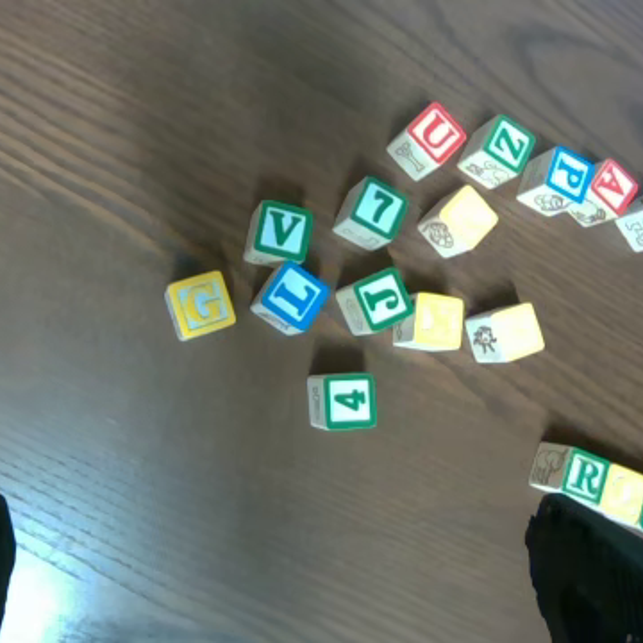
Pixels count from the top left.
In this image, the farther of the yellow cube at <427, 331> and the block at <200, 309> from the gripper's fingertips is the yellow cube.
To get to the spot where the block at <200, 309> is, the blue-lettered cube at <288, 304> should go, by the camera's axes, 47 millimeters left, 3 millimeters down and 11 millimeters back.
